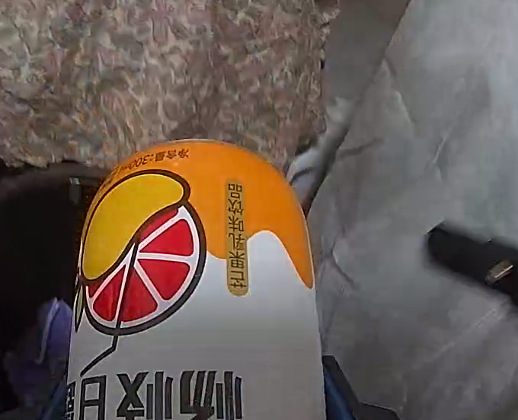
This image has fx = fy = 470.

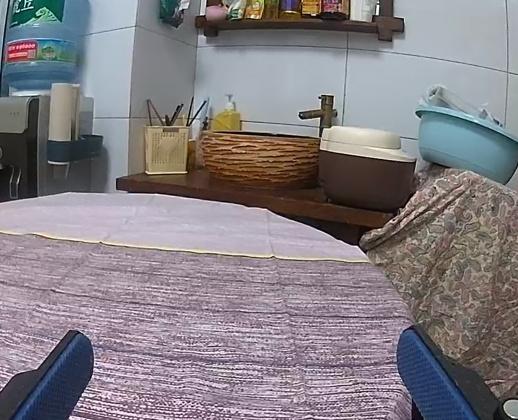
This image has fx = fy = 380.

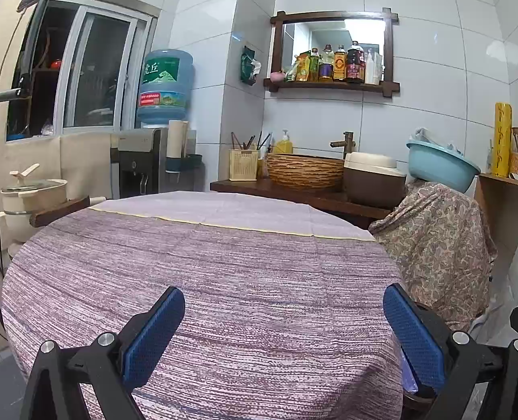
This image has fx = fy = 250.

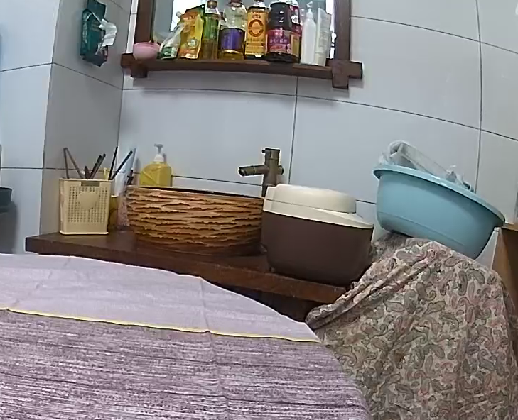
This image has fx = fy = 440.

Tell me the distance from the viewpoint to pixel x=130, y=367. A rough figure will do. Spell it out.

thirty-eight centimetres

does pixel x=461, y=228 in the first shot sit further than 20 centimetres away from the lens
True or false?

true

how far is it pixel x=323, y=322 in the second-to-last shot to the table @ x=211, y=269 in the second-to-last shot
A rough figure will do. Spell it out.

eighteen centimetres

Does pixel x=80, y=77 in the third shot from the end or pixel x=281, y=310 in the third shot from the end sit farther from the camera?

pixel x=80, y=77 in the third shot from the end

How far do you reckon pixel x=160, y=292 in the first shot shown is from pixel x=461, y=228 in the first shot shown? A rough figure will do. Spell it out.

forty centimetres

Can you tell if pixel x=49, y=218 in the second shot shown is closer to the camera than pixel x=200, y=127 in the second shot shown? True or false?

true

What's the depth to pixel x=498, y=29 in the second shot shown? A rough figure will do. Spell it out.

one hundred four centimetres

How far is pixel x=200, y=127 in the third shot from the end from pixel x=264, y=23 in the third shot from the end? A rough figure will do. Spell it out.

forty-seven centimetres

